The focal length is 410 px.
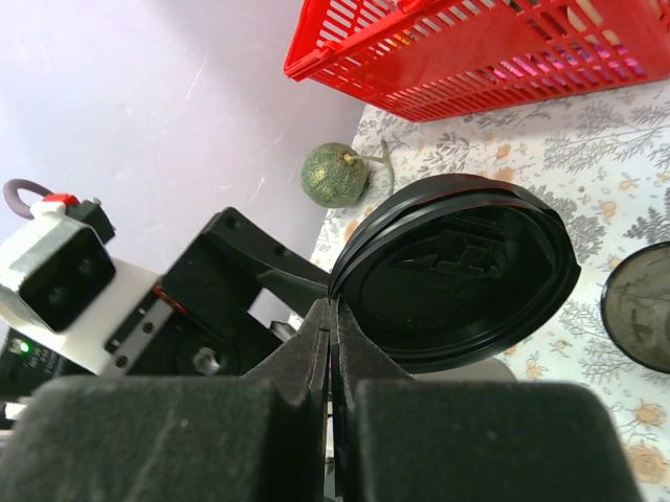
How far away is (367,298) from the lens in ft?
0.543

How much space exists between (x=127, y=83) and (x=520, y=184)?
2.156ft

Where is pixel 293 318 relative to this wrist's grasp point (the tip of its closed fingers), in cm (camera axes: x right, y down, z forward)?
(-8.8, 11.5, 72.9)

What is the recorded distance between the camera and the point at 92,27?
2.178ft

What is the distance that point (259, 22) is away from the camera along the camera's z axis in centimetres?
78.6

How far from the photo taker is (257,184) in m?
0.852

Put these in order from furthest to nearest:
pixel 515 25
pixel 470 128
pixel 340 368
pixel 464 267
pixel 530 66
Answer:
pixel 470 128
pixel 530 66
pixel 515 25
pixel 464 267
pixel 340 368

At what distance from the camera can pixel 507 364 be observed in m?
0.449

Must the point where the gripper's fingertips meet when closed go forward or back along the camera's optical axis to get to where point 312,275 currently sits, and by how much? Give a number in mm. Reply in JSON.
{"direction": "forward", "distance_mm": 74}

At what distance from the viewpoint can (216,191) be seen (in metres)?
0.816

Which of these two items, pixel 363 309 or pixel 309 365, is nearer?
pixel 309 365

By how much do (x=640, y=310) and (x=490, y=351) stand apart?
21.8 centimetres

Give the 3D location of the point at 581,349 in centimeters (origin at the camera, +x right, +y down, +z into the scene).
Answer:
(23.6, 9.0, 39.0)

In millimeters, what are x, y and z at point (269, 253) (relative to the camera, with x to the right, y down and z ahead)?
(-37, -1, 229)

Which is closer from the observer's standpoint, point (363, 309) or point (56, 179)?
point (363, 309)

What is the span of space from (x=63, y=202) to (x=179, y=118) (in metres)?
0.633

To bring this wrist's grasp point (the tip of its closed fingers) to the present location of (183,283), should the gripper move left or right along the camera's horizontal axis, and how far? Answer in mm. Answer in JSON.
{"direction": "left", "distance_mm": 78}

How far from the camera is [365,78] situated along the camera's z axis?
1.839ft

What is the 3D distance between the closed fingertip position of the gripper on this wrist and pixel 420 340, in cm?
5.2

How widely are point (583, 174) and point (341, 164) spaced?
387 millimetres

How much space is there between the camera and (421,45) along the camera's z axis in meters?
0.442

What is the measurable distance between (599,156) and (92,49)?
2.482ft

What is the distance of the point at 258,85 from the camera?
810 millimetres

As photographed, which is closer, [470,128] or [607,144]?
[607,144]

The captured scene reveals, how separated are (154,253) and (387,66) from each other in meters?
0.545

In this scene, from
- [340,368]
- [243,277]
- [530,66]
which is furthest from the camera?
[530,66]

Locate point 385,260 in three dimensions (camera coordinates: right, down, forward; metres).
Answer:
(0.019, 0.002, 0.154)
